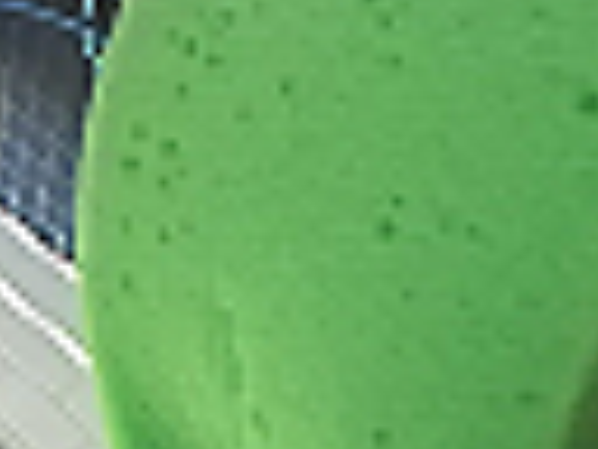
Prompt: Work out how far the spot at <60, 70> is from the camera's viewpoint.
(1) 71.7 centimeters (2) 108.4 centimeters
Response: 2

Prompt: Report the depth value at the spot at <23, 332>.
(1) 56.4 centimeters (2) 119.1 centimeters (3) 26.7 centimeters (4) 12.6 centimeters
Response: 2

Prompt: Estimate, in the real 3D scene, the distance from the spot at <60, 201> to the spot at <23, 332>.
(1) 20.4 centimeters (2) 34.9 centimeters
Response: 1

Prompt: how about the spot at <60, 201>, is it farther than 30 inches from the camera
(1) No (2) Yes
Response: 2

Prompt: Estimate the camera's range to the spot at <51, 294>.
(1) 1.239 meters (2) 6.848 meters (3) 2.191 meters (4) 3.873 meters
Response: 1

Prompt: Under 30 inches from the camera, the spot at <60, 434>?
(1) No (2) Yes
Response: 1

